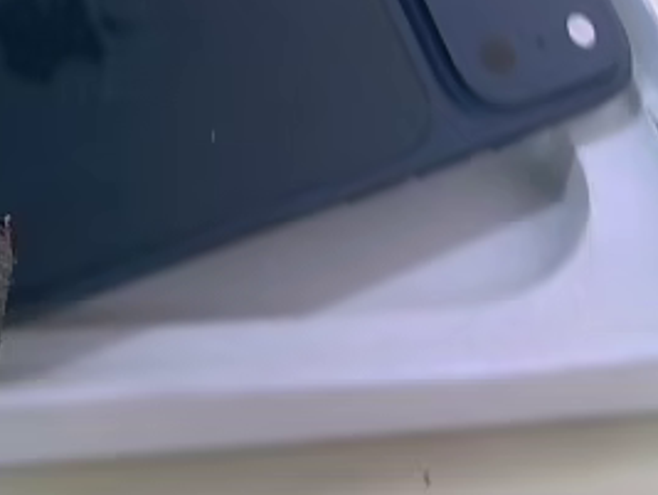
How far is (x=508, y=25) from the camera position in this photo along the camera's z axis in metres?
0.180

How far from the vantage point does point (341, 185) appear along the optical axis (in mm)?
155

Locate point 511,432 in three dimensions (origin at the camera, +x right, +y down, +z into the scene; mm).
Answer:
(27, 28, 152)

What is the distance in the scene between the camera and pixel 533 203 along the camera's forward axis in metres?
0.181

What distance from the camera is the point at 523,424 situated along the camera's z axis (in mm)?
152

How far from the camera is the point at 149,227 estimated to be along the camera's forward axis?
0.454 ft

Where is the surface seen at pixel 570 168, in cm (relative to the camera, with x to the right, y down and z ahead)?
(4.5, -1.5, 18.7)

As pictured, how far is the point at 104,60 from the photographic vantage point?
0.465ft

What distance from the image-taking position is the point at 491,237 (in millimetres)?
174

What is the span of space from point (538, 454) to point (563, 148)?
65 mm

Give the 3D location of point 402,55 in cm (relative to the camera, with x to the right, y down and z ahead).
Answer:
(1.3, -3.3, 16.8)

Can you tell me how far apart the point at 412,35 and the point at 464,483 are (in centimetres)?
7.6

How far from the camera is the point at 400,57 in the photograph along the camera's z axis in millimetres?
167

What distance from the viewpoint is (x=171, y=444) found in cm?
13.8
